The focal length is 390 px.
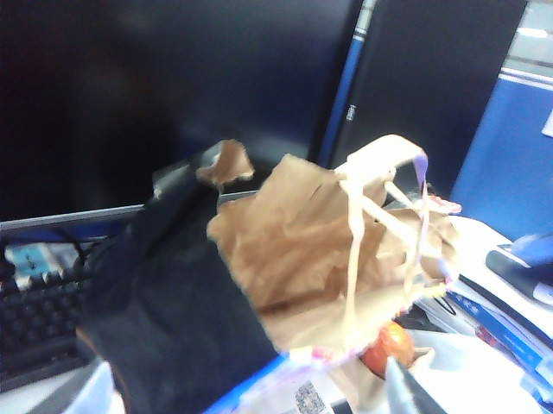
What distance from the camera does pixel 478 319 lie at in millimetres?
672

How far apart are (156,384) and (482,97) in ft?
2.76

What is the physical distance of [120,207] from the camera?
1.671 feet

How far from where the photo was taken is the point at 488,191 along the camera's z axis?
35.66 inches

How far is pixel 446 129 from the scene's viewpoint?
82.9 centimetres

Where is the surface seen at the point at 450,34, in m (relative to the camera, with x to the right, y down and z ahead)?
(0.309, -0.322, 0.732)

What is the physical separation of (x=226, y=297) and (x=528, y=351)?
1.992 feet

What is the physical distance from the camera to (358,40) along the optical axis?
71.4 cm

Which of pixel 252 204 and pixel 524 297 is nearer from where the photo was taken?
pixel 252 204

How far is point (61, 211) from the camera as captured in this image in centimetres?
45.6

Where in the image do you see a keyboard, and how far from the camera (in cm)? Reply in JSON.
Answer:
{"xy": [34, 303], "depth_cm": 46.4}

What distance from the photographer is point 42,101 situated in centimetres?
39.5

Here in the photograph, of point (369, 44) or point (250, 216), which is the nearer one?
point (250, 216)

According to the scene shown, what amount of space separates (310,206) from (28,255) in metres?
0.44

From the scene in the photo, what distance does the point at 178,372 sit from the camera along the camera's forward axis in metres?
0.22

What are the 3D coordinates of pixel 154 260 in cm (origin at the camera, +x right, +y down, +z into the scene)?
(-7.7, 3.2, 23.4)

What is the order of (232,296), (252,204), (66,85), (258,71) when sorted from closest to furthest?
(232,296) < (252,204) < (66,85) < (258,71)

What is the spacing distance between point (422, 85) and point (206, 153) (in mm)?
624
